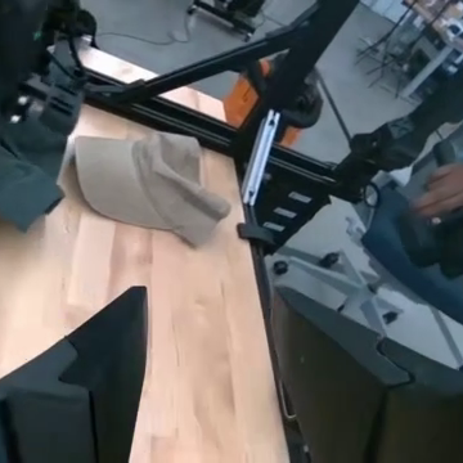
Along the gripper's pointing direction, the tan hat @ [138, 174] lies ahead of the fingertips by 42.2 cm.
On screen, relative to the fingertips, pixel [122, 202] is higher.
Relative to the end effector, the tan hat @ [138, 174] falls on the left.
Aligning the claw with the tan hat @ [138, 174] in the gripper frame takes 5.7 cm to the left and 5.1 cm down.
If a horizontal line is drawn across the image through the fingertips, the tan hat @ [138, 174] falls above it.
